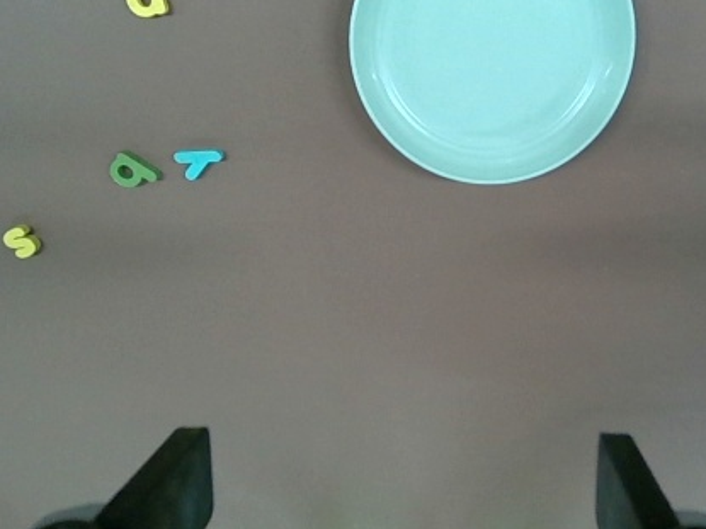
Q1. I need the offset from my fingertips to the blue plate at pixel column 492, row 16 along my own left/right, up/down and forward/back axes.
A: 4.2 cm to the left, 15.9 cm up and 32.6 cm forward
B: 4.2 cm to the left, 15.9 cm down and 32.6 cm forward
C: 4.2 cm to the right, 15.9 cm up and 32.6 cm forward
D: 4.2 cm to the right, 15.9 cm down and 32.6 cm forward
A1. C

